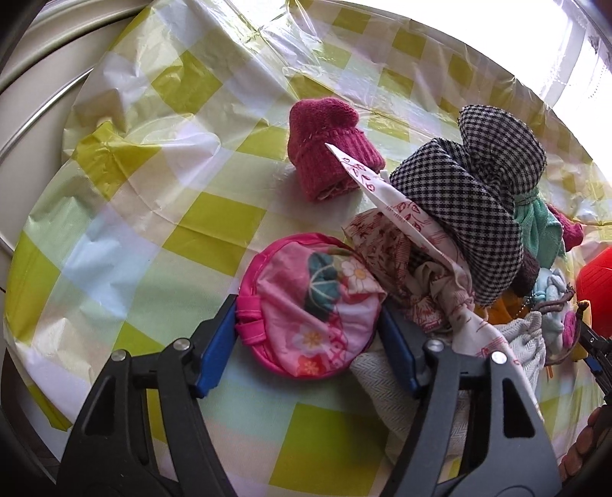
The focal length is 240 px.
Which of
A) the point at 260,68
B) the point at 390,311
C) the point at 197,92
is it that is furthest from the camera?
the point at 260,68

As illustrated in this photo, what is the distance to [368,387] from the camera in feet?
0.28

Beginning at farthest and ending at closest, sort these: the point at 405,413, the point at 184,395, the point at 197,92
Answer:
the point at 197,92 → the point at 405,413 → the point at 184,395

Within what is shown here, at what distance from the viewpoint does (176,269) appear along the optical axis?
129mm

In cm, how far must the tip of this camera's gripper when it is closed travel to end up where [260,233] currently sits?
5.4

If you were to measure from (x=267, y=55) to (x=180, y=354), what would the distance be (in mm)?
292

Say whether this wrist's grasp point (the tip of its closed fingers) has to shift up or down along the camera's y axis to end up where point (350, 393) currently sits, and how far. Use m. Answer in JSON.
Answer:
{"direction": "down", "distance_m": 0.047}

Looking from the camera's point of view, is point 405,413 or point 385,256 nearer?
point 405,413

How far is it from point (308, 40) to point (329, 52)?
0.132 ft

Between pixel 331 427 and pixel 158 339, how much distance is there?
0.10m

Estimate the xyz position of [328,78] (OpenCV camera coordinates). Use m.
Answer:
(0.027, -0.220, 0.270)

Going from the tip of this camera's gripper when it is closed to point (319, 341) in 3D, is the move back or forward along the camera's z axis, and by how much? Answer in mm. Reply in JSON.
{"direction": "back", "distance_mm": 34}

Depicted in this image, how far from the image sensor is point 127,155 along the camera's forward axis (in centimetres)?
11.3

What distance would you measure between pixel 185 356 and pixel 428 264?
11.7 centimetres

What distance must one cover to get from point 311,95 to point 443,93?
24.6 cm

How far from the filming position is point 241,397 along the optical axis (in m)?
0.10

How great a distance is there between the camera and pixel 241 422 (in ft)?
0.29

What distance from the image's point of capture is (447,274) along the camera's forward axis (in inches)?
4.04

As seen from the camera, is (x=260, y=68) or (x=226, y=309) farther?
(x=260, y=68)

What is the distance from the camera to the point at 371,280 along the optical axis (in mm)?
109

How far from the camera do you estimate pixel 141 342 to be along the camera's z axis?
0.328 feet

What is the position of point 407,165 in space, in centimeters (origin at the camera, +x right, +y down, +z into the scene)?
(5.8, -4.3, 12.7)

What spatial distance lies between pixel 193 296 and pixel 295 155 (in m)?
0.11

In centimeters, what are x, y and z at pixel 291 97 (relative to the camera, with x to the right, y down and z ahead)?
(-2.1, -16.6, 24.2)

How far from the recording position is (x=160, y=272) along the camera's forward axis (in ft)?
0.41

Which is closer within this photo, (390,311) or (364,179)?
(390,311)

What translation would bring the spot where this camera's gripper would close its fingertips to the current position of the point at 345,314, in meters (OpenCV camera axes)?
(0.016, -0.001, -0.030)
